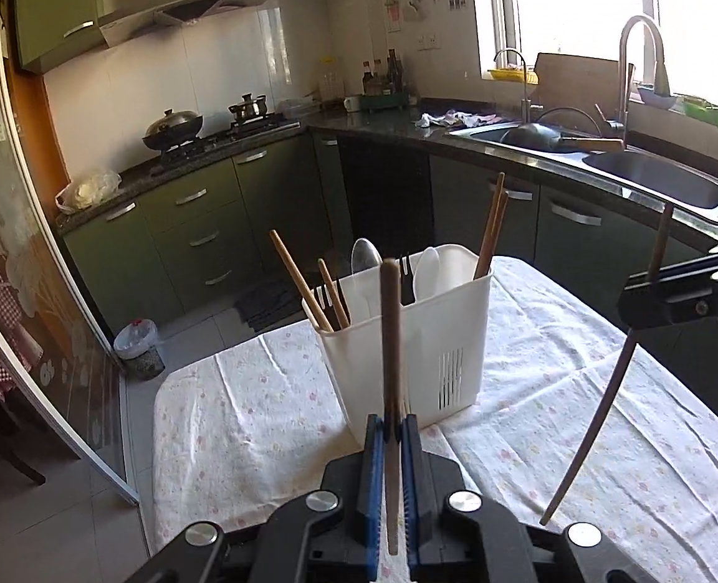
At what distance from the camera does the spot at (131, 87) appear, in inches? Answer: 65 inches, roughly.
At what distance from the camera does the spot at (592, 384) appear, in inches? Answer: 14 inches, roughly.
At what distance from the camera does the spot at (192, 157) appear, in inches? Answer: 64 inches, roughly.
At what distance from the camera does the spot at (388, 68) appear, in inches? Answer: 68 inches, roughly.
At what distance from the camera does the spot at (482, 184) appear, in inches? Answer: 37 inches, roughly.
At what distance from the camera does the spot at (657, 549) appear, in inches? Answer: 8 inches, roughly.
